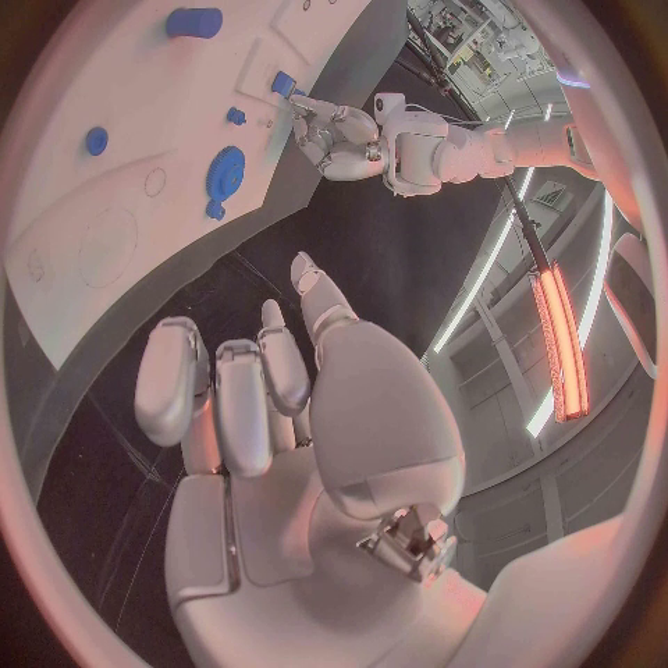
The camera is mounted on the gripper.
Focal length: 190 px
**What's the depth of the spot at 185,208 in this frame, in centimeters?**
16.2 cm

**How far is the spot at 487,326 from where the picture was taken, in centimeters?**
203.0 cm

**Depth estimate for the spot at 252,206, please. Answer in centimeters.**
32.4 cm

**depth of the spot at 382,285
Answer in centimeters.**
113.1 cm

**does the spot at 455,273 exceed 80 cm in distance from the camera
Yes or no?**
yes

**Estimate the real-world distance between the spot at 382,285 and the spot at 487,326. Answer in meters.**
2.079 m

